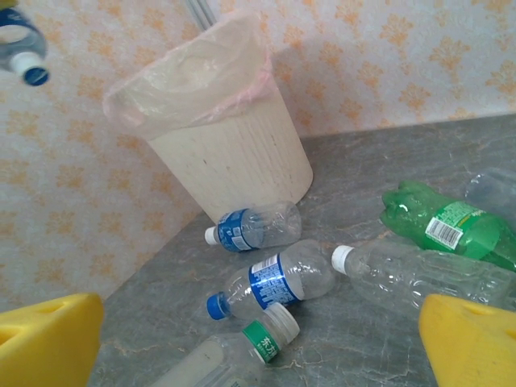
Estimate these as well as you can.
[request] If every pixel's x is replaced by the image width minus x, which side of the round blue cap near column 215, row 305 does the green bottle near column 439, row 222 land on, right or left?
[reply] Left
[request] Suppose the image is mirrored across its horizontal midline. Is the green bottle near column 439, row 222 then left or right of centre?
[reply] Right
[request] With y growing downward, would a filter keeping objects whose y is smaller than the y of the green bottle near column 439, row 222 keep the round blue cap near column 215, row 305?
[reply] No
[request] If the photo is rotated 90 degrees clockwise, which ends up farther right: the green bottle near column 439, row 222 or the round blue cap near column 215, row 305?
[reply] The green bottle
